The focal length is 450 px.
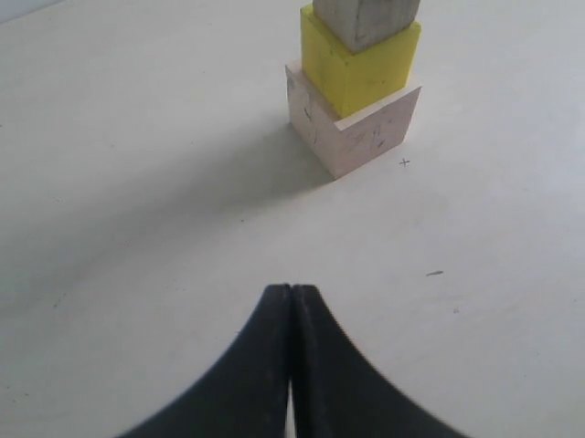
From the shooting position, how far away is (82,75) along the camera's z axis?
1.582 feet

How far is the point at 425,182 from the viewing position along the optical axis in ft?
1.325

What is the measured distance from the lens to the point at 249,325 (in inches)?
3.65

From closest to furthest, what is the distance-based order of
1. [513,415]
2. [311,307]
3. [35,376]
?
1. [311,307]
2. [513,415]
3. [35,376]

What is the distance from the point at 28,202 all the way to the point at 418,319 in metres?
0.354

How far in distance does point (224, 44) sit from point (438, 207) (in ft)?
0.940

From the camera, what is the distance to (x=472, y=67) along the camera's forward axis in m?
0.462

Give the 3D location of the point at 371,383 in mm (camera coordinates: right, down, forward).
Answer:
(13, 30, 73)

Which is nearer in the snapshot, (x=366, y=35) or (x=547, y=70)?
(x=366, y=35)

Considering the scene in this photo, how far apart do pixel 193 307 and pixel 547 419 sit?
0.269 metres

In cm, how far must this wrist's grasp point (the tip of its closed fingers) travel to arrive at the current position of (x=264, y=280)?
25.3

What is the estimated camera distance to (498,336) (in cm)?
34.1

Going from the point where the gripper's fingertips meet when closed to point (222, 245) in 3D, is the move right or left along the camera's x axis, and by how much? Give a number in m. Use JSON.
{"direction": "left", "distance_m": 0.060}

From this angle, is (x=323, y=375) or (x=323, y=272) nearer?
(x=323, y=375)

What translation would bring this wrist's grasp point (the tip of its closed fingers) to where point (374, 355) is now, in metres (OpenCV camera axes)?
(0.061, 0.086, 0.219)

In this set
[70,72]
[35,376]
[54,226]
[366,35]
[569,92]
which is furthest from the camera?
[70,72]

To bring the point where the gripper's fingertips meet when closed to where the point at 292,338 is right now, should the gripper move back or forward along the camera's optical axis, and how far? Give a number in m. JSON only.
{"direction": "back", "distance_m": 0.021}

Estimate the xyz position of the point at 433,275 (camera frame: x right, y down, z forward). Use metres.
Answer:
(0.115, 0.062, 0.364)

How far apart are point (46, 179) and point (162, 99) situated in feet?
0.439

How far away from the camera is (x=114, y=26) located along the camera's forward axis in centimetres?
51.4

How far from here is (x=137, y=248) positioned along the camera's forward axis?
0.388 metres

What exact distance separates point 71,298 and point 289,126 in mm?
244

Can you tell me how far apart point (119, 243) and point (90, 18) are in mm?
290

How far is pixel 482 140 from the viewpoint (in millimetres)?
422

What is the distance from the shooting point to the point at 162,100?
18.18 inches

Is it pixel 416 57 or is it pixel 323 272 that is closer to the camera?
pixel 323 272

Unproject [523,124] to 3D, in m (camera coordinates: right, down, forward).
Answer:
(0.219, -0.070, 0.428)
